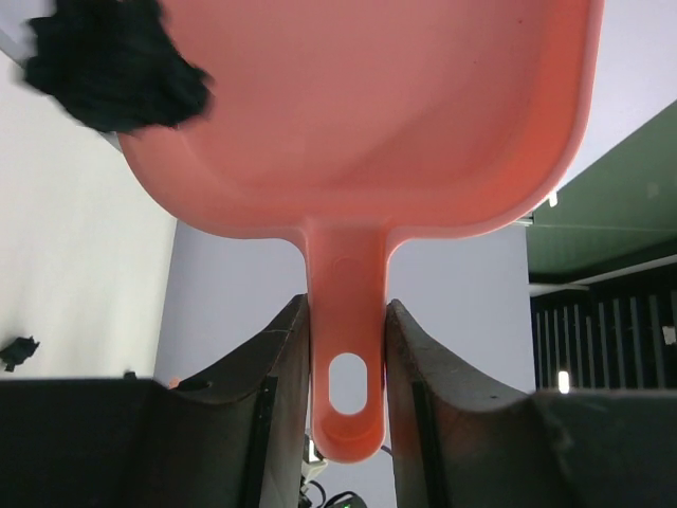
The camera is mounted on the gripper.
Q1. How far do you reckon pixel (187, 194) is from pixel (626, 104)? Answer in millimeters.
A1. Around 744 mm.

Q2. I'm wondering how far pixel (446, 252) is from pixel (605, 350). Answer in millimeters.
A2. Around 1875 mm.

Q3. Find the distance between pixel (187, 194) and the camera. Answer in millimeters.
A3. Around 132 mm.

